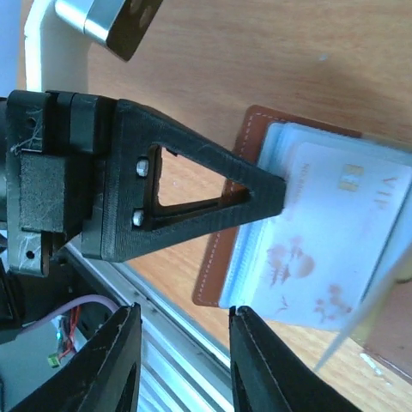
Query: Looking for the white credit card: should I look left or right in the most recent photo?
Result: right
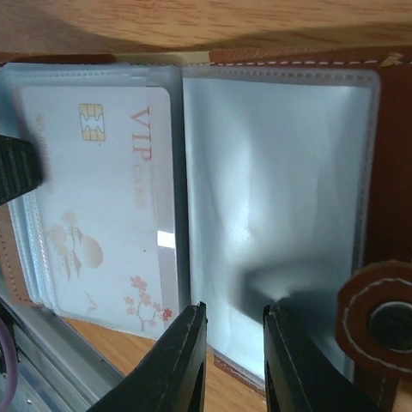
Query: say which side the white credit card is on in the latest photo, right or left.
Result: left
